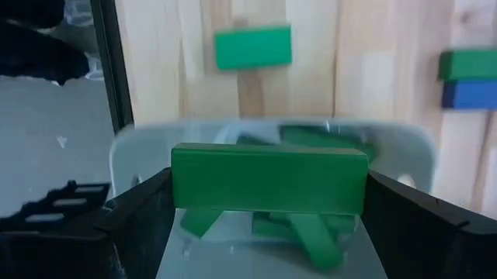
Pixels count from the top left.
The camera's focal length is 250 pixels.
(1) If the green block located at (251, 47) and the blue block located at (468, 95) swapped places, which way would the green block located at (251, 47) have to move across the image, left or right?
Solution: right
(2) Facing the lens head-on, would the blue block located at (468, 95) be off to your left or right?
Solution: left
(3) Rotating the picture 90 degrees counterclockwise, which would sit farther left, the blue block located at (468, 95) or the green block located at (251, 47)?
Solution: the green block
